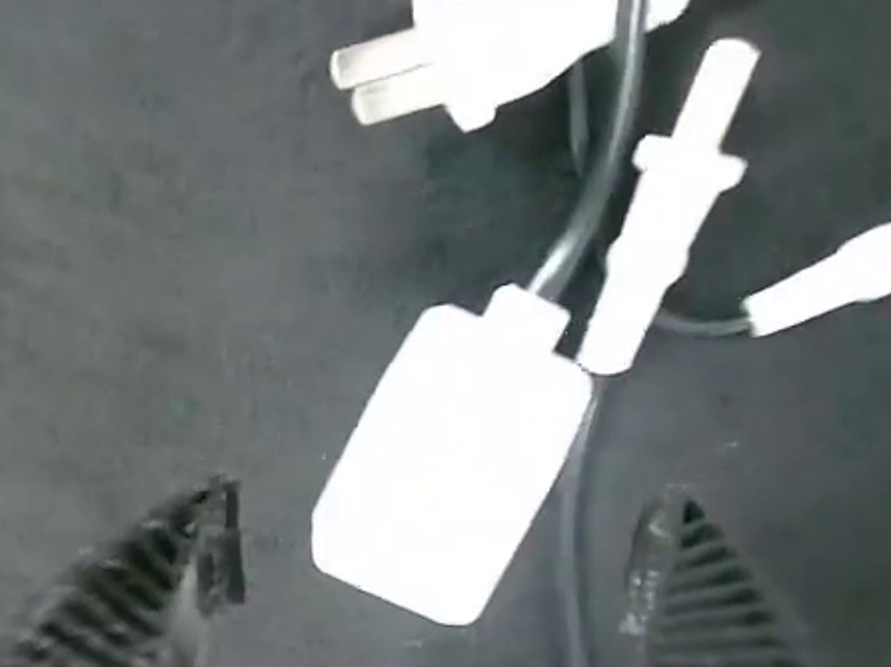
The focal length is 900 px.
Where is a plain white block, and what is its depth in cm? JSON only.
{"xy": [446, 460], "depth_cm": 14.8}
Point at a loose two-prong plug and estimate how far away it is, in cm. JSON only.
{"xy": [486, 46], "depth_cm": 13.3}
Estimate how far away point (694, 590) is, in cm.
10.2
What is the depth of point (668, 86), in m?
0.147
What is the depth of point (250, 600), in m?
0.175
